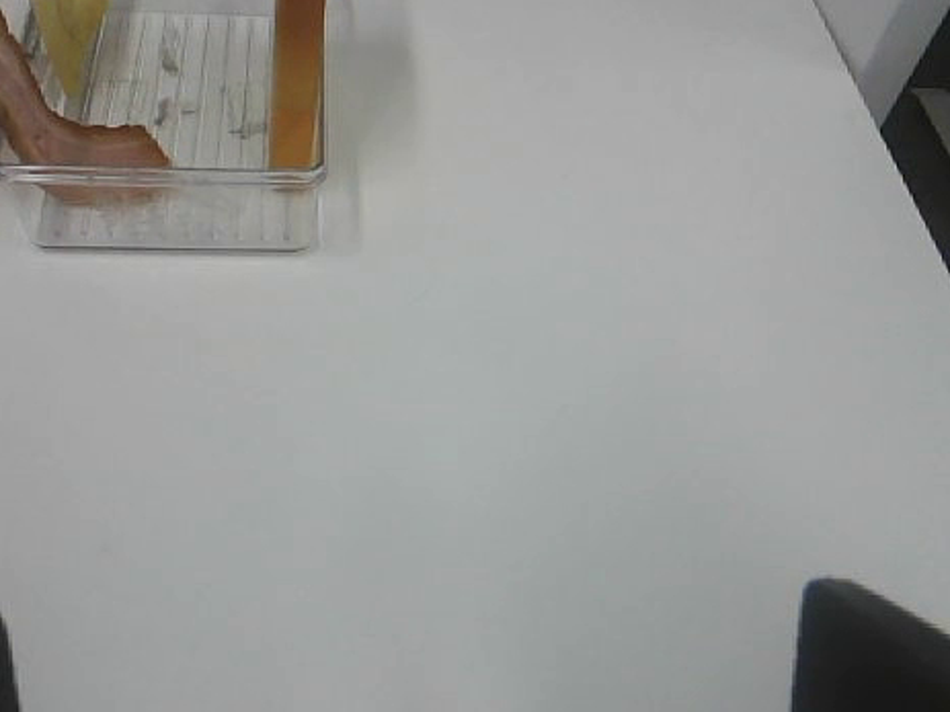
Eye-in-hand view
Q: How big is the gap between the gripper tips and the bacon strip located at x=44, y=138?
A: About 0.370 m straight-line.
